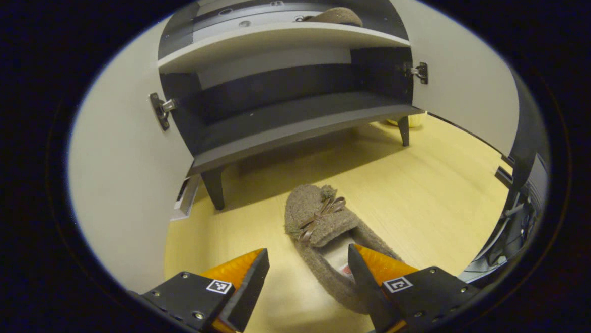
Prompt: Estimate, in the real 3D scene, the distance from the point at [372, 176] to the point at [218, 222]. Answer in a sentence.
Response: The distance separating the point at [372, 176] and the point at [218, 222] is roughly 31.0 cm.

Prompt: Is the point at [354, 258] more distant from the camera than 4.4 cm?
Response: Yep.

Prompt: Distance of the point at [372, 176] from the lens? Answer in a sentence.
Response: The image puts the point at [372, 176] at a depth of 28.5 cm.

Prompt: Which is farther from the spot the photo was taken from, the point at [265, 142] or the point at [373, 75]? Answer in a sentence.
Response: When the point at [265, 142] and the point at [373, 75] are compared by camera distance, the farther is the point at [373, 75].

